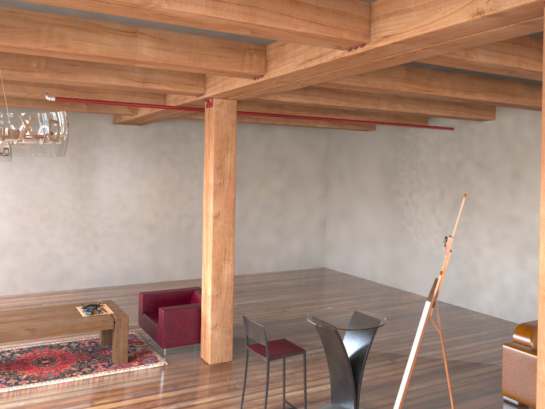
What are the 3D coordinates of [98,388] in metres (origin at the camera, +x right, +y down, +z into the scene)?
(-1.79, 1.87, 5.65)

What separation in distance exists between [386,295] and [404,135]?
305 centimetres

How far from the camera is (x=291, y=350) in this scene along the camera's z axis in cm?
470

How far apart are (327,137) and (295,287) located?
3.88 m

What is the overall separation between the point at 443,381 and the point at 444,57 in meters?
3.68

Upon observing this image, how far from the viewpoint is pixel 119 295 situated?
9.64m

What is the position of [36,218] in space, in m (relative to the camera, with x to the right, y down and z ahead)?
(-4.21, 0.24, 9.65)

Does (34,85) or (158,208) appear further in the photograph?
(158,208)

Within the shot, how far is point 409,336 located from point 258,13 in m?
5.68

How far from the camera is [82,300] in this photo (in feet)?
30.4

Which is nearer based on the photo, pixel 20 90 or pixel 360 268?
pixel 20 90

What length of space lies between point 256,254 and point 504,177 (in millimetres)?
5496

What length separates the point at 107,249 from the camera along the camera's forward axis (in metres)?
10.3

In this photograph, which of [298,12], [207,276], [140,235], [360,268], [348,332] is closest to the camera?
[298,12]

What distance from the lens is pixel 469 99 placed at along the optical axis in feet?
20.2

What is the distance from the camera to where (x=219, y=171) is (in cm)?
623

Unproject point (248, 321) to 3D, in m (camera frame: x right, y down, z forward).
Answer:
(-0.21, 1.01, 4.71)

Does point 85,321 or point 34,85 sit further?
point 34,85

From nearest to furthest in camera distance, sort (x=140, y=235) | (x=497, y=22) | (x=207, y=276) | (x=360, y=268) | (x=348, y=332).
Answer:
(x=497, y=22), (x=348, y=332), (x=207, y=276), (x=140, y=235), (x=360, y=268)

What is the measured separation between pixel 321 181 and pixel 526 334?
7486mm

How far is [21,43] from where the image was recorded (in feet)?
12.6

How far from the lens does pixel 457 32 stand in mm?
3064

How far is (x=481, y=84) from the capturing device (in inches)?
243
